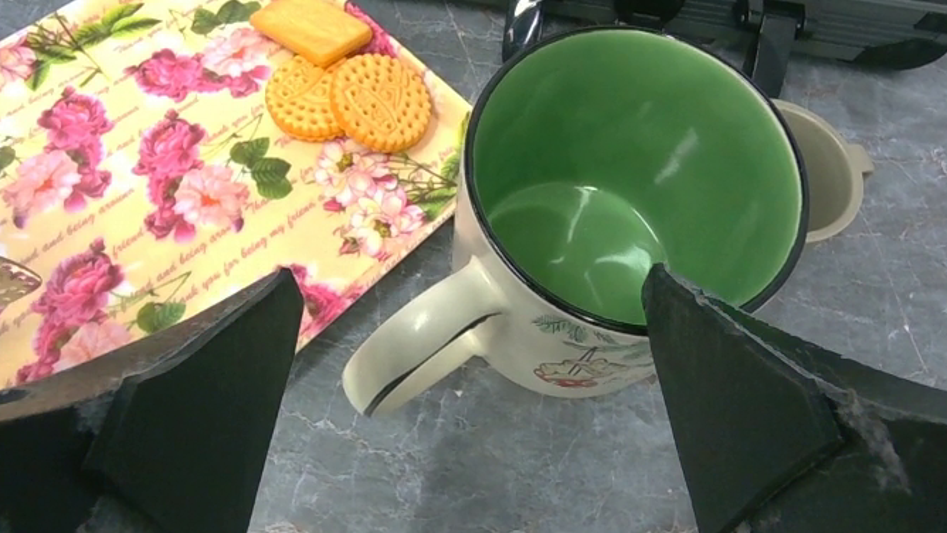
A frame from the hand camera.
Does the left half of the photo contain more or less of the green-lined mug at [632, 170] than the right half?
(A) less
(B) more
(A) less
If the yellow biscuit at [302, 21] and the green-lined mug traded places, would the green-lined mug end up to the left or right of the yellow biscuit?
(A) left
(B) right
(A) left
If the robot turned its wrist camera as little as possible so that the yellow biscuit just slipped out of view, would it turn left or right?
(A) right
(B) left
(A) right
